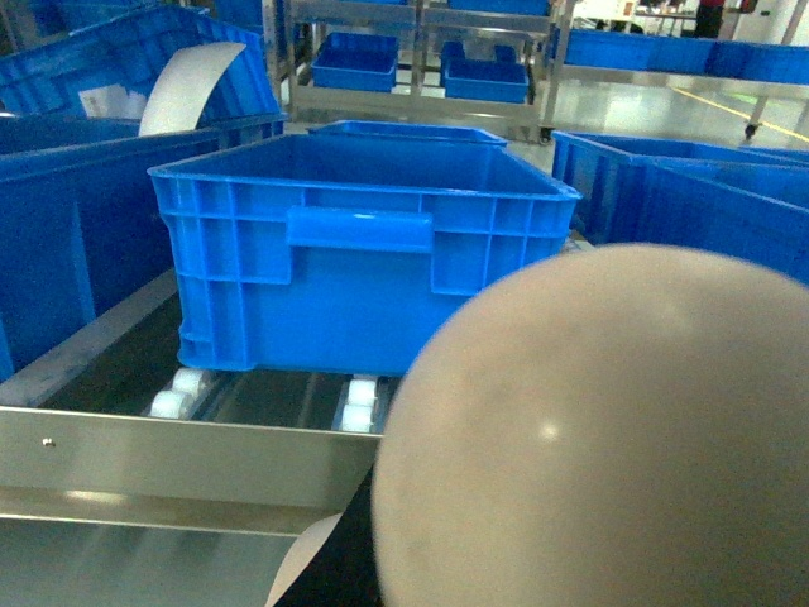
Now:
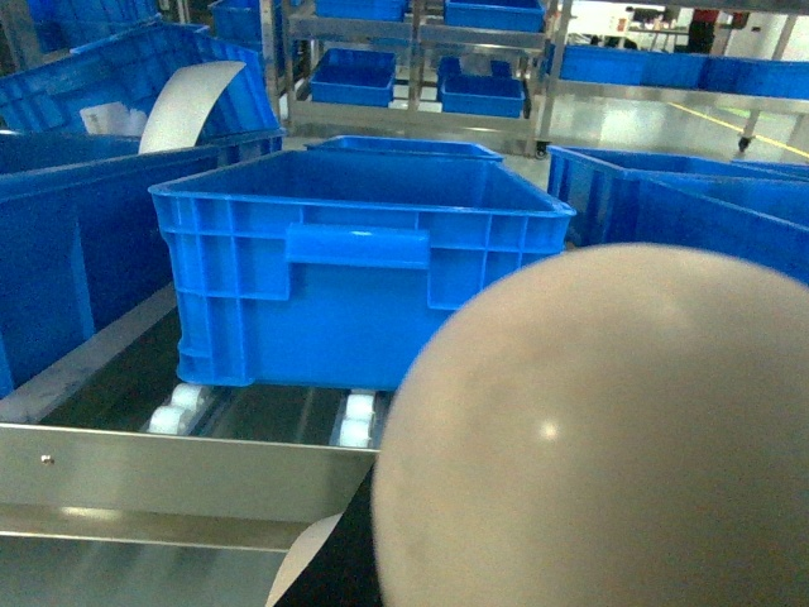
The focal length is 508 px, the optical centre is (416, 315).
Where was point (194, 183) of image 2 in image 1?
[193, 166]
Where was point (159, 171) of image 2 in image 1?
[159, 154]
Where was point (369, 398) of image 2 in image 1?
[371, 384]
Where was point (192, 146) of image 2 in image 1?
[193, 129]
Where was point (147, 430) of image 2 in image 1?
[148, 414]
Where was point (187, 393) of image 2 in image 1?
[189, 378]
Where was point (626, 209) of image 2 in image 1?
[631, 194]
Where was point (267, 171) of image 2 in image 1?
[268, 154]
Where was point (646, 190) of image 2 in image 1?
[652, 175]
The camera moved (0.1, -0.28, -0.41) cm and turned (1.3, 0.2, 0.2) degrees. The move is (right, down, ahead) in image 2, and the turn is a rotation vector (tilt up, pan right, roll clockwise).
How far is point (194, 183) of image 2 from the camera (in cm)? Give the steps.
Match in image 1: (193, 166)
Lens distortion: small
With the camera's turn undone = (193, 166) rotated by (-1.3, -0.2, -0.2) degrees = (192, 179)
Shift in y = 179 - 183 = -4 px, too small to triangulate
Estimated depth ~ 43.2 cm
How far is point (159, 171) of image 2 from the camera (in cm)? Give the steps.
Match in image 1: (159, 154)
Lens distortion: small
With the camera's turn undone = (159, 154) rotated by (-1.3, -0.2, -0.2) degrees = (158, 167)
Shift in y = 167 - 171 = -4 px, too small to triangulate
Estimated depth ~ 56.6 cm
